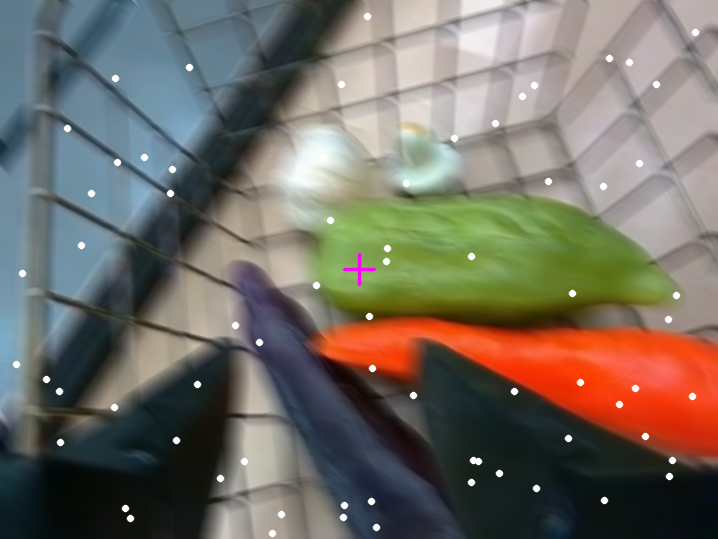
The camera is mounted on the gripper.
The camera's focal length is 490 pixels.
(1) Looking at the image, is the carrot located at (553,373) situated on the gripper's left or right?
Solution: right
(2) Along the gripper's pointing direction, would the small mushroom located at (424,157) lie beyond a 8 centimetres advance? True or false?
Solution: true
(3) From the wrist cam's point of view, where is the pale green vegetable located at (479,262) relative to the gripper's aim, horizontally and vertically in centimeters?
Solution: 5.7 centimetres to the right / 0.1 centimetres up
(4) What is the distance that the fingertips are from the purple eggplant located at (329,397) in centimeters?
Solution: 7.3 centimetres
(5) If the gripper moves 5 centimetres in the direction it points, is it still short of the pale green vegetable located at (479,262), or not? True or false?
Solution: true
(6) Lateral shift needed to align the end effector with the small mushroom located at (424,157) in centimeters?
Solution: 5.0 centimetres to the right
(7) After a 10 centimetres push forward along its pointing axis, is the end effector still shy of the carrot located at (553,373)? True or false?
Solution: false
